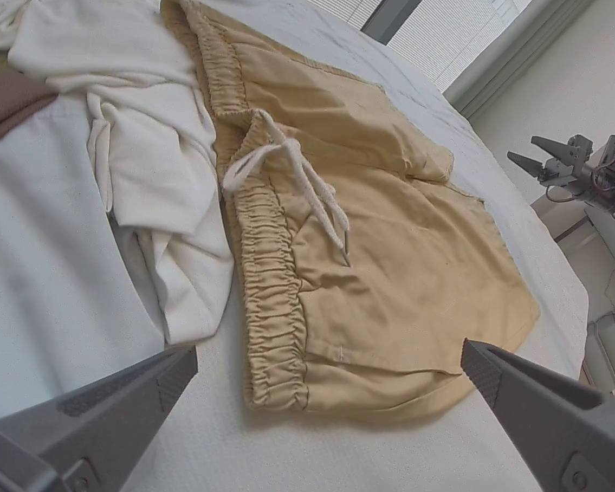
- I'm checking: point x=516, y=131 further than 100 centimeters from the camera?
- Yes.
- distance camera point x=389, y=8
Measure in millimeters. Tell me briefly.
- The range from the camera to point x=389, y=8 is 1071 millimeters.
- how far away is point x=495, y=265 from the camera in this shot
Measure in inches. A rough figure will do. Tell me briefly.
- The range from the camera to point x=495, y=265 is 14 inches.
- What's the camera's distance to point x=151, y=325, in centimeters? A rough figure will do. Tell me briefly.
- Point x=151, y=325 is at a depth of 11 centimeters.
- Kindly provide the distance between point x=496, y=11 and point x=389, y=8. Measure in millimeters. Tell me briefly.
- A string stretched from point x=496, y=11 to point x=389, y=8 would measure 741 millimeters.
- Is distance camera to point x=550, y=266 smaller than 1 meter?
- Yes.
